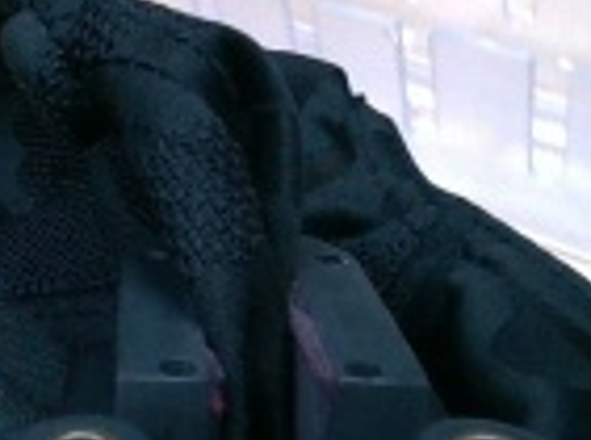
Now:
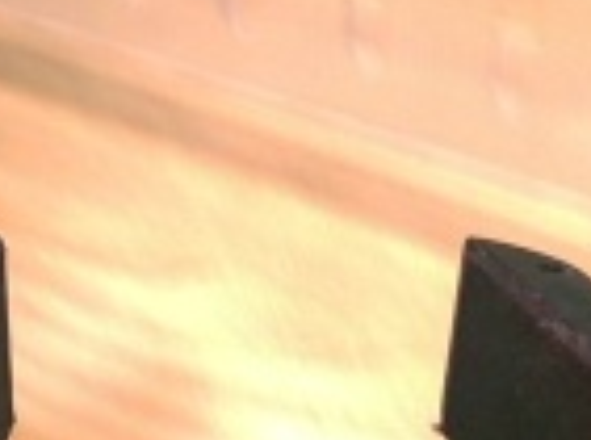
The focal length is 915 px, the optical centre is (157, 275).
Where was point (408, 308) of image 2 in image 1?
hidden
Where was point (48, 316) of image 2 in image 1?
hidden
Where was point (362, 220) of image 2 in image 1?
hidden
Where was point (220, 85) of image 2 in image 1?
hidden
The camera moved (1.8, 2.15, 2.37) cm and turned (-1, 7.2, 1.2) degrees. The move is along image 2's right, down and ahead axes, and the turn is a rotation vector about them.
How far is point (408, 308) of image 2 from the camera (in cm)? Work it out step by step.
Same point in image 1: hidden, so can't triangulate
Depth ≈ 22.6 cm
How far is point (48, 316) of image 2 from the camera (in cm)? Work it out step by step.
Same point in image 1: hidden, so can't triangulate
Depth ≈ 23.7 cm
